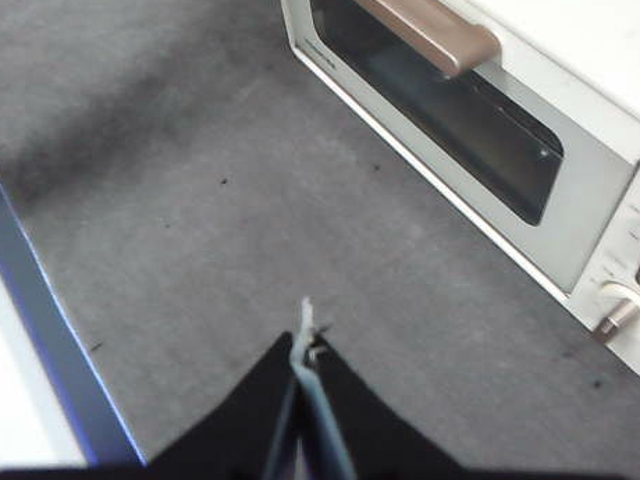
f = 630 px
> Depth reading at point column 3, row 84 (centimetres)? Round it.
The distance from the camera to point column 3, row 84 is 58 centimetres.
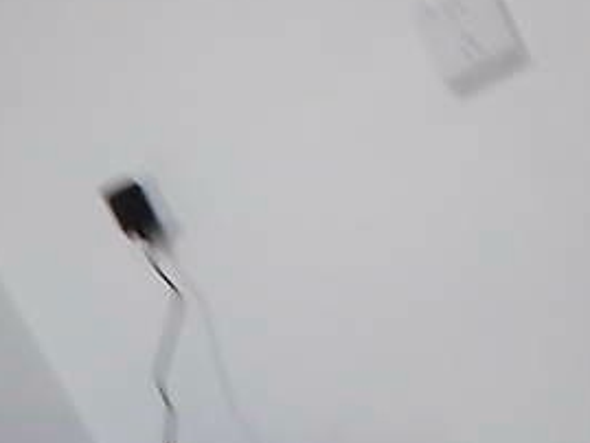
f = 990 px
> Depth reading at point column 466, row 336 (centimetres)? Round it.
The distance from the camera to point column 466, row 336 is 90 centimetres.
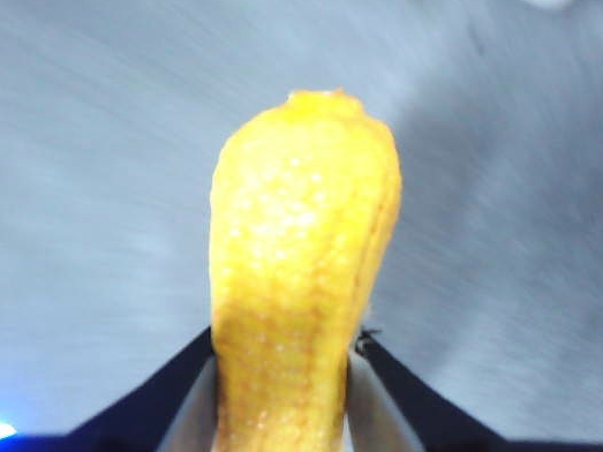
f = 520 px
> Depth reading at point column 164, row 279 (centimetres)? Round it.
The distance from the camera to point column 164, row 279 is 22 centimetres.
